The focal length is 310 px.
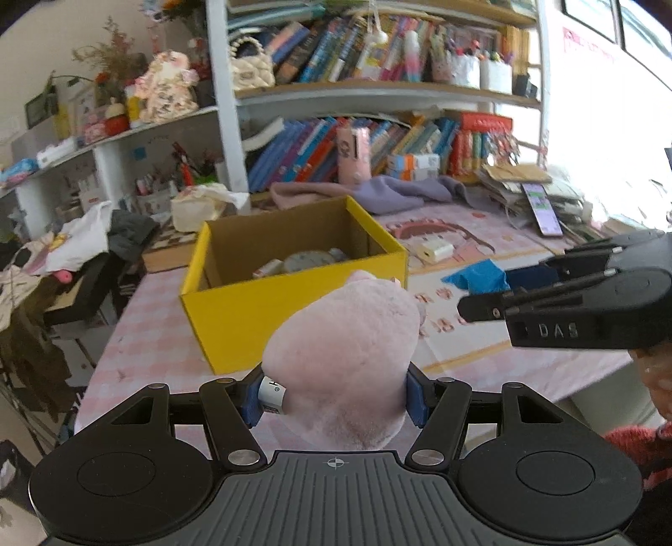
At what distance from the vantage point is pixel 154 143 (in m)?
0.835

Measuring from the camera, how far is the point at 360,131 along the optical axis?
69.5cm

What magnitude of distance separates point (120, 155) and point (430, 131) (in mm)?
960

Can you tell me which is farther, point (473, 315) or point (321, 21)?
point (321, 21)

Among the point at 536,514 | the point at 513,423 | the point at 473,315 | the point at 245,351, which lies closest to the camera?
the point at 536,514

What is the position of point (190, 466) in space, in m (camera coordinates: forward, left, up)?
(0.053, 0.031, -0.037)

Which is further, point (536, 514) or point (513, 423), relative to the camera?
point (513, 423)

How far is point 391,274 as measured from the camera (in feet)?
1.072

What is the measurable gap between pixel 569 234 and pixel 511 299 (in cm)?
65.1

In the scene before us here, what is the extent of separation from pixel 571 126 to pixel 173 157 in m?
1.685

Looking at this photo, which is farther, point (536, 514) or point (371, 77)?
point (371, 77)

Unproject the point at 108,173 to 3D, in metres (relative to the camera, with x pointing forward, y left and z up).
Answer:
(0.686, 0.666, 0.340)

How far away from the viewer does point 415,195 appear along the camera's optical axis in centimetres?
75.0

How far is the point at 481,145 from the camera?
888 mm

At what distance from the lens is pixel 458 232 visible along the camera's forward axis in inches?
24.83

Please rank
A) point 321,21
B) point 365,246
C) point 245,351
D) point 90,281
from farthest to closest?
point 321,21 > point 90,281 > point 365,246 > point 245,351

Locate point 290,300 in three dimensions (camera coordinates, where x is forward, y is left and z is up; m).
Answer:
(0.312, 0.047, -0.011)

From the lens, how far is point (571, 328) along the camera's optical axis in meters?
0.103

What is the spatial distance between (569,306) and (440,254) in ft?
1.379

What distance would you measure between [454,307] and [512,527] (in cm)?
41.1

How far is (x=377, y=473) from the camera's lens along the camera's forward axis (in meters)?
0.056

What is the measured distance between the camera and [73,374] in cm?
95.8

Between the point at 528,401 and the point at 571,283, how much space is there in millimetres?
82
